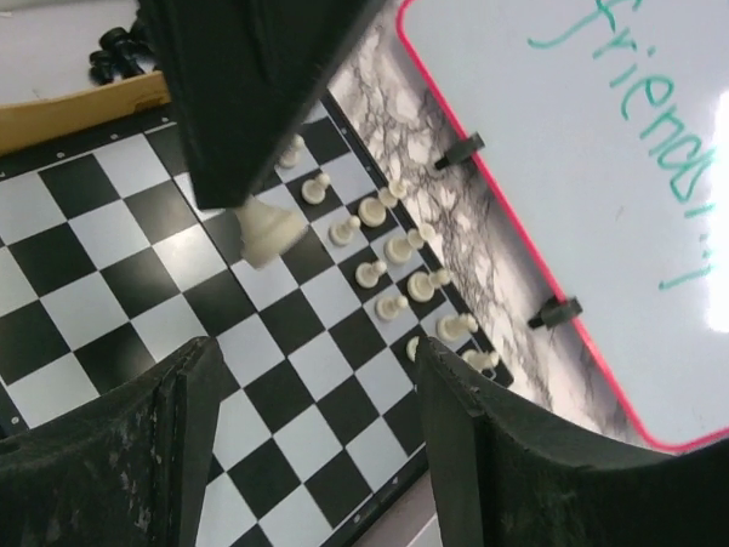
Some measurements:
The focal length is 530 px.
Depth estimate for the surface at (x=420, y=21), please. (in centimetres) About 43 centimeters
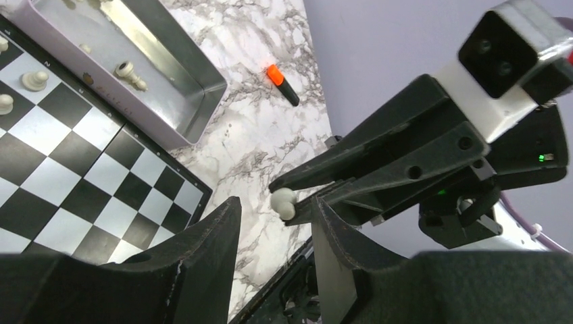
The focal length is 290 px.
Depth estimate for the surface at (x=382, y=50), please. (in centimetres) About 69 centimeters
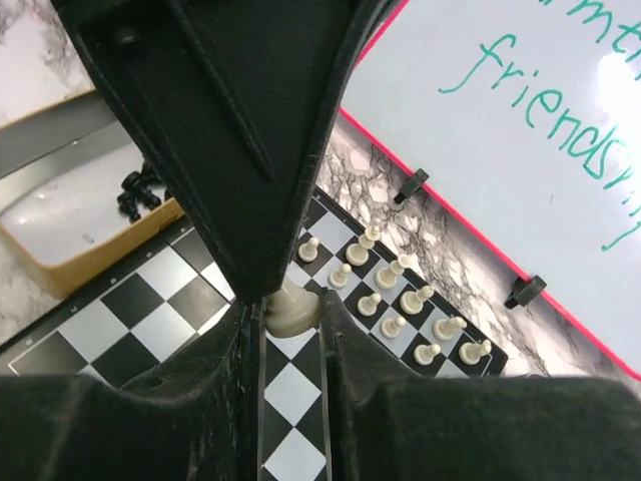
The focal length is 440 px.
Depth estimate for the surface at (x=78, y=319), please. (in centimetres) About 29 centimeters
